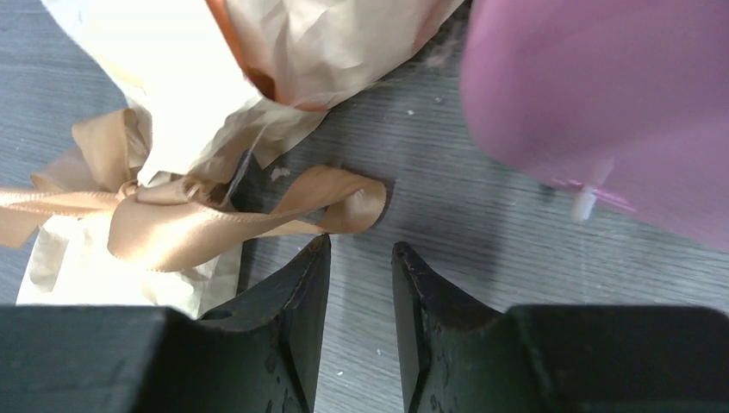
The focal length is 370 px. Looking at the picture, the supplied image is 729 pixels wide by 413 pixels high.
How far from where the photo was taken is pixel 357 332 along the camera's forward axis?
0.540 feet

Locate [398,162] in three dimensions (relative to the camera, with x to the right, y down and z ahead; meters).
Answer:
(0.014, -0.018, 0.152)

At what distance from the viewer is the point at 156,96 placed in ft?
0.30

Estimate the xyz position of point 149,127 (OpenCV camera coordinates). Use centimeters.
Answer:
(-8.5, -3.1, 14.6)

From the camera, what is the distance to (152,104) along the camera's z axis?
0.09 m

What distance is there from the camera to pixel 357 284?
0.535 feet

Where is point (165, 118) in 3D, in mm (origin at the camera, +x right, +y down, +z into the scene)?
(-49, -22, 91)

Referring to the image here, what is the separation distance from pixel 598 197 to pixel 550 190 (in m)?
0.02

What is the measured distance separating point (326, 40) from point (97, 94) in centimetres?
19.9

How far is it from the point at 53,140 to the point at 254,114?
237 mm

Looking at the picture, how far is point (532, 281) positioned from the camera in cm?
13.5

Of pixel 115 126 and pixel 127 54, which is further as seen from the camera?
pixel 115 126

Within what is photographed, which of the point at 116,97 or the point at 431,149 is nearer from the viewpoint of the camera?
the point at 431,149

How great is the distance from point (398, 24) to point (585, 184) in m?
0.07

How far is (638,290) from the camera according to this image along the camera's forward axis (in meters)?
0.12

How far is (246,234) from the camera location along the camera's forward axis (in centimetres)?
10.8

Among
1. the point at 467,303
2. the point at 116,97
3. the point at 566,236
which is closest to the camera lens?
the point at 467,303

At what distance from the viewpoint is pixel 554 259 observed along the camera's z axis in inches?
5.17

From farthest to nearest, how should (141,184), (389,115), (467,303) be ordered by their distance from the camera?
1. (389,115)
2. (141,184)
3. (467,303)

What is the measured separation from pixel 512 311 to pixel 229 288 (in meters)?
0.14

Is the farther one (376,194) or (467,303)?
(376,194)

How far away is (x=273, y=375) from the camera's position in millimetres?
65

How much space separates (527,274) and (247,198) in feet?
0.43
